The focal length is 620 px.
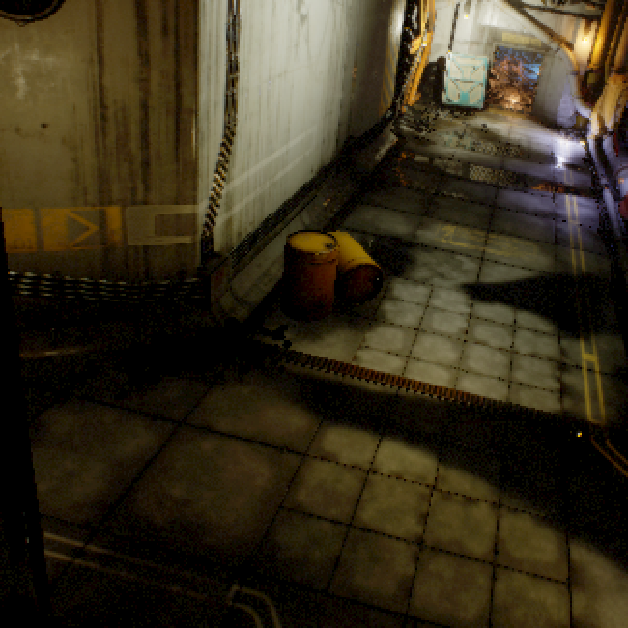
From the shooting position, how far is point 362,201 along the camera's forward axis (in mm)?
13888

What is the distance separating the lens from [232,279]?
32.4 feet

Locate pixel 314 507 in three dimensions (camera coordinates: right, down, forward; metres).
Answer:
(0.07, 1.95, 6.93)

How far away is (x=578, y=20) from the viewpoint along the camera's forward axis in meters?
19.8

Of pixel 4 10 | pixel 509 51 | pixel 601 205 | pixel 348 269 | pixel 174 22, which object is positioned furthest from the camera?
pixel 509 51

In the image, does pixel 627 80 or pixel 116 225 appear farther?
pixel 627 80

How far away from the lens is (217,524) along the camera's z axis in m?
6.75

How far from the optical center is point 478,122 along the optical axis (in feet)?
69.0

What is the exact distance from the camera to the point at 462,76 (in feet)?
71.4

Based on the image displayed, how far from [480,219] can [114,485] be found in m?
9.48

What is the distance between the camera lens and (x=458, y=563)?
639 cm

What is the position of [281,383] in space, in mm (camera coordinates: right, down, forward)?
(-354, 850, 8531)

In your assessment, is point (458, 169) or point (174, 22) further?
point (458, 169)

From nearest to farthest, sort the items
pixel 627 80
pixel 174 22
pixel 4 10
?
1. pixel 4 10
2. pixel 174 22
3. pixel 627 80

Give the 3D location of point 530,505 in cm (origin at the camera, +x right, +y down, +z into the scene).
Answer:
(245, 211, 698)

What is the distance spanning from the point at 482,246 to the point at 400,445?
20.0 feet

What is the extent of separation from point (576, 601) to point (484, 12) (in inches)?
816

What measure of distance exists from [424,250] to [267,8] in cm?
556

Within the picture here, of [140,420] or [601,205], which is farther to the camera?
[601,205]

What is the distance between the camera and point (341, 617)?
596 cm

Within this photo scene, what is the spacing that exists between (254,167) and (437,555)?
5901 mm

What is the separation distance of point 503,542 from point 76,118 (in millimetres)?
6469

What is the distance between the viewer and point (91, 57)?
687 cm
